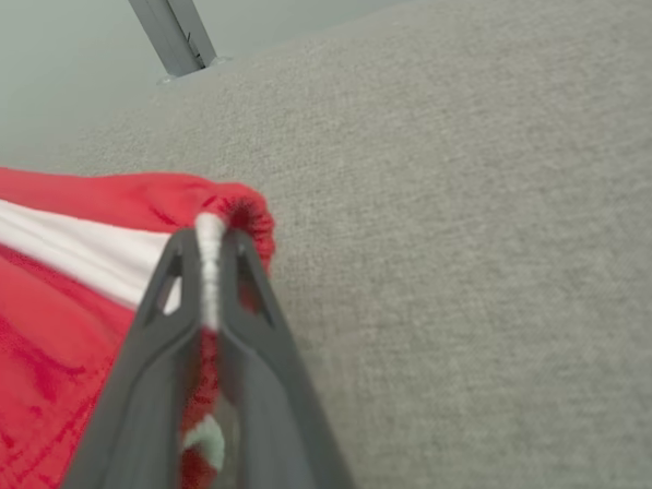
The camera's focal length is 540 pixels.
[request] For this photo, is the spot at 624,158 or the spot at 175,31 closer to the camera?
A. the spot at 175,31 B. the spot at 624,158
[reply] B.
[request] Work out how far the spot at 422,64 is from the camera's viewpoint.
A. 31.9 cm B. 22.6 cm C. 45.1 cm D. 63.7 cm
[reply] B.
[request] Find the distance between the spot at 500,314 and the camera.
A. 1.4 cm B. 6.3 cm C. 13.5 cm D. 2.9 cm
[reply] C.
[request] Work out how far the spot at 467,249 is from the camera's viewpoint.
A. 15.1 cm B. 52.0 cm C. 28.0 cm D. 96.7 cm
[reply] A.
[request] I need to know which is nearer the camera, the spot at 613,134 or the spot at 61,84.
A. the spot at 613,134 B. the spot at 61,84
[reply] A.
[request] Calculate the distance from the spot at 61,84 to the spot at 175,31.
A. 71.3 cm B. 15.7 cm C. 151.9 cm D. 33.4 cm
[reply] B.
